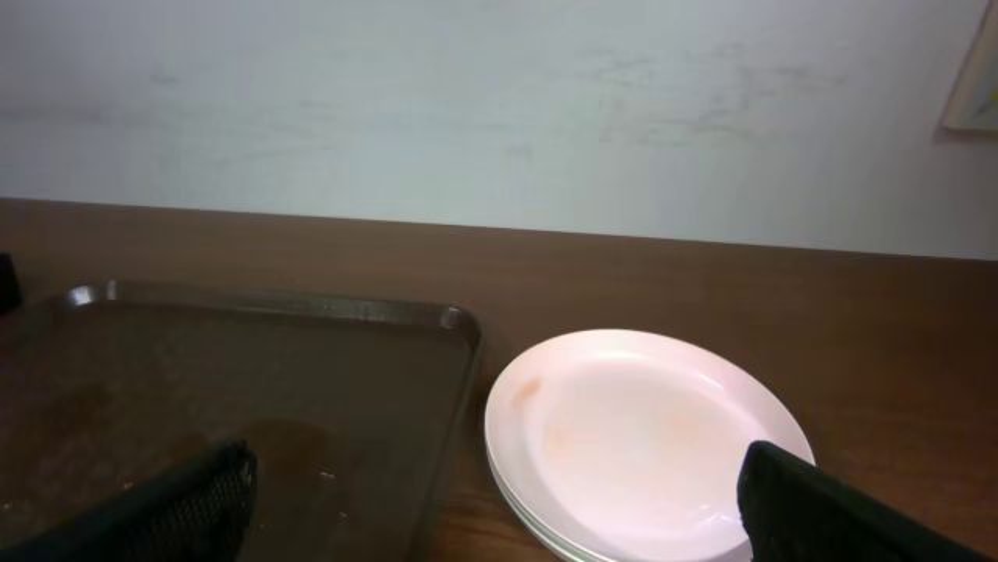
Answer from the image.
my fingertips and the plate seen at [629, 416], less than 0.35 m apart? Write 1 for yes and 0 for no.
1
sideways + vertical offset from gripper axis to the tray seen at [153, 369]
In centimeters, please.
Move 26.8 cm to the left and 15.5 cm down.
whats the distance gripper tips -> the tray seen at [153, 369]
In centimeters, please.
It's 40.0 cm.
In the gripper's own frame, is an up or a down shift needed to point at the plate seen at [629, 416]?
It's down in the gripper's frame.
